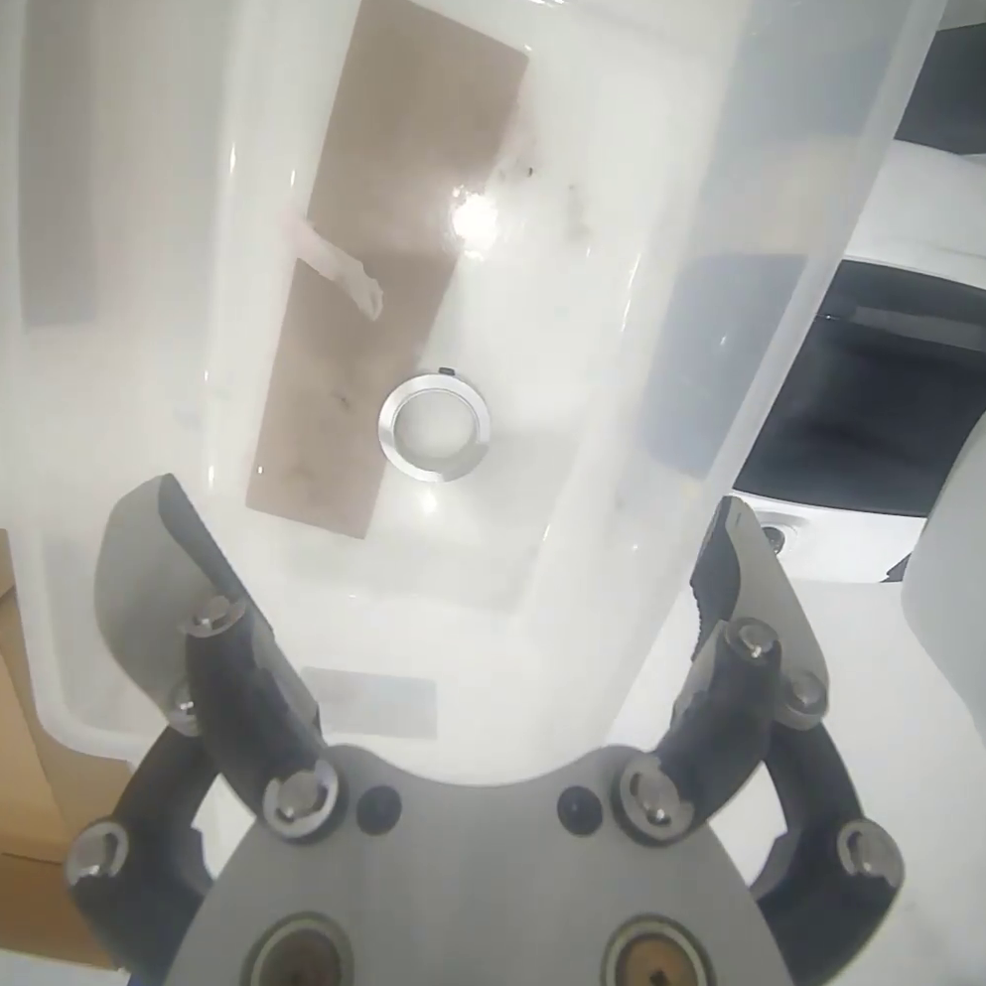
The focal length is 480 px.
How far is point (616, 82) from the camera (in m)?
0.170
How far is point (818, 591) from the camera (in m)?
0.864
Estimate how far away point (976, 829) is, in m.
1.442
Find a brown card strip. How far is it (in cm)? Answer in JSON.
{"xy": [424, 99], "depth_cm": 16.9}
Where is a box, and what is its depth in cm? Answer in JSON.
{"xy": [14, 791], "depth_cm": 30.2}
